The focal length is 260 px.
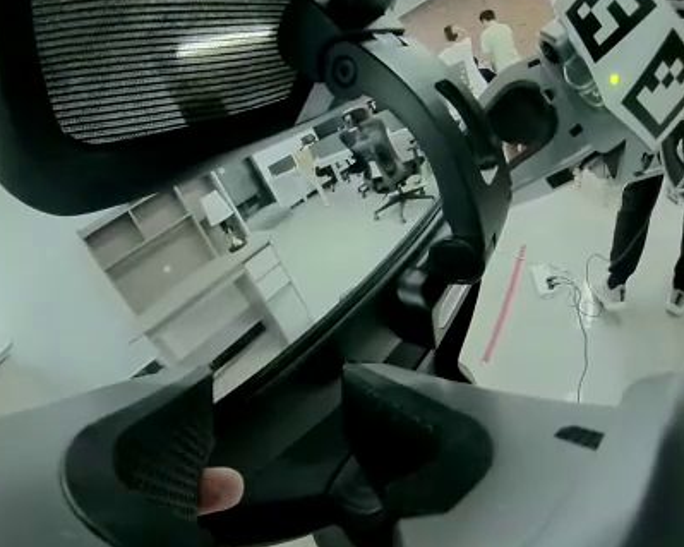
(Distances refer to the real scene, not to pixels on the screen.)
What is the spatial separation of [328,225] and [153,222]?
2322 millimetres

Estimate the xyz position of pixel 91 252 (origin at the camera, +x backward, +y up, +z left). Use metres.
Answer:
(-0.984, 0.079, 1.327)

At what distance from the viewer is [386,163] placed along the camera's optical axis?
228.5cm

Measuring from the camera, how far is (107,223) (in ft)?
3.409

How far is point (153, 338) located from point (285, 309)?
2.603 feet

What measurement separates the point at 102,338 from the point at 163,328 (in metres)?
0.549

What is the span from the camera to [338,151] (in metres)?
3.196

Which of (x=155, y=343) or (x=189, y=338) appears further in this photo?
(x=189, y=338)

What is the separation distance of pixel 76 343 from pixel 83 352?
0.067 metres

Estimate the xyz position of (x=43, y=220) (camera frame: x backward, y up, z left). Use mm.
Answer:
(-795, 247, 1571)

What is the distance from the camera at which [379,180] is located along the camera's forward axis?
96.78 inches

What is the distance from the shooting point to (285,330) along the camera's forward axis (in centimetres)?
162.8

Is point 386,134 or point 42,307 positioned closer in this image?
point 42,307

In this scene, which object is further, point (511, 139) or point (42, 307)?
point (42, 307)

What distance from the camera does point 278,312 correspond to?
1561 mm

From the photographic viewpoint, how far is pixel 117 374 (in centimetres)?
116.5

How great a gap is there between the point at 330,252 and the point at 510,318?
70.08 inches

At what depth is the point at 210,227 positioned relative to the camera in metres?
1.460

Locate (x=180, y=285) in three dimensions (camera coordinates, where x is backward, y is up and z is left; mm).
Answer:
(-1353, -91, 951)

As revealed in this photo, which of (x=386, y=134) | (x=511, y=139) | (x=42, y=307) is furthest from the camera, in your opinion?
(x=386, y=134)

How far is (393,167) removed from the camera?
2289mm

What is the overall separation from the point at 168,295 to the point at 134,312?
0.243m

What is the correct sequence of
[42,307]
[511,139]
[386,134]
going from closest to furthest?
[511,139] → [42,307] → [386,134]
